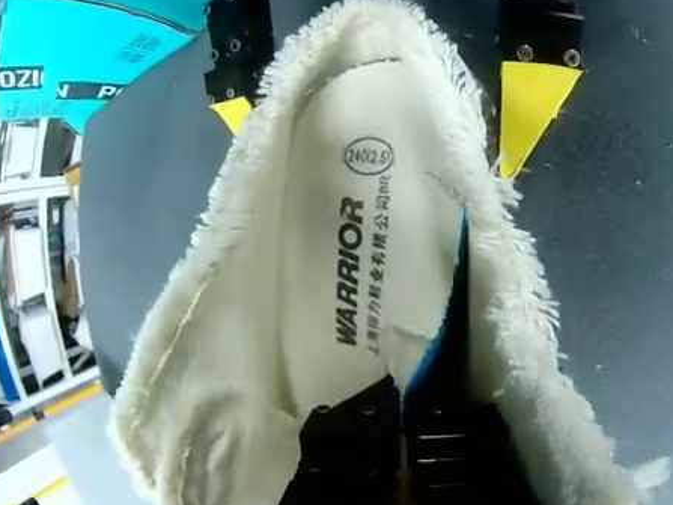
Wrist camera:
straight-line distance the surface at (622, 85) to the surface at (194, 146) (inches) = 8.5
sensor-to-surface at (550, 76) distance (inches) = 2.1
the surface at (655, 247) depth (inches) = 2.8
the surface at (194, 146) distance from viewpoint (inches) = 6.8
dist the surface at (550, 76) to the surface at (407, 359) (inches) = 3.5
